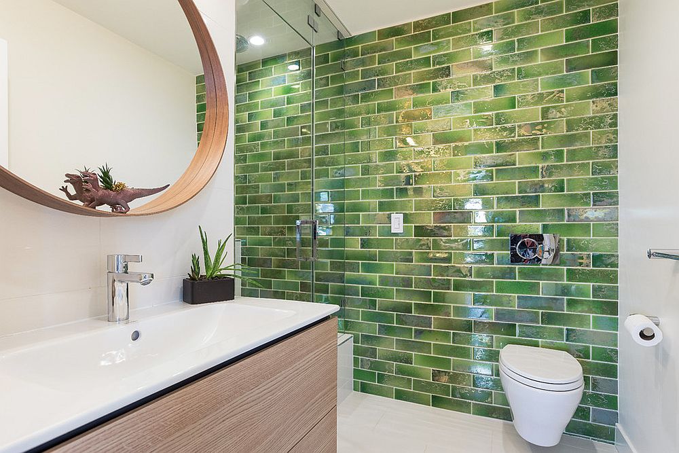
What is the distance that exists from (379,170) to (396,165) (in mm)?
126

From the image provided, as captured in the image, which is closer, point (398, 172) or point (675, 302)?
point (675, 302)

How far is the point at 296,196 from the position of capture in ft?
7.45

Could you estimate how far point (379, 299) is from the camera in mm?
2643

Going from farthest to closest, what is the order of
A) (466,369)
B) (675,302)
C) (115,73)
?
(466,369)
(675,302)
(115,73)

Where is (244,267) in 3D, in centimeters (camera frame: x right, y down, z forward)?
(-46, 20, 185)

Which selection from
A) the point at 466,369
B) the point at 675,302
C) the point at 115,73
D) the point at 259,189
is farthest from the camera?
the point at 466,369

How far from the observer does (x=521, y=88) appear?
2270 millimetres

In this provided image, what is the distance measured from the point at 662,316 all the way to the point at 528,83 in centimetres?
141

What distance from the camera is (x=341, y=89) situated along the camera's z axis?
8.96 feet

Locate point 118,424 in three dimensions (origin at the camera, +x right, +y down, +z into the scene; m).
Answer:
(-0.36, 0.32, 0.62)

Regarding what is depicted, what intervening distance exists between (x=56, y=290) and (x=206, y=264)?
0.52m

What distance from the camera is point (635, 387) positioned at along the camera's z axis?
6.04 ft

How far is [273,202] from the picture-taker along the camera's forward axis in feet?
6.82

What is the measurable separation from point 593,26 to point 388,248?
67.7 inches

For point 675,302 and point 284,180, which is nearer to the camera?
point 675,302

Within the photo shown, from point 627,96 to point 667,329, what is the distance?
117 centimetres

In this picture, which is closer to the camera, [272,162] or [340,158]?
[272,162]

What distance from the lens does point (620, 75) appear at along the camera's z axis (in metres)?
2.04

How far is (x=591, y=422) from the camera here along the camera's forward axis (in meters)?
2.12

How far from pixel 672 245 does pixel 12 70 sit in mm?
2214

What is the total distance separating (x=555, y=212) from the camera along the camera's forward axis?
220 centimetres

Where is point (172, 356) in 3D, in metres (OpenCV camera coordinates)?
(-0.50, 0.39, 1.15)
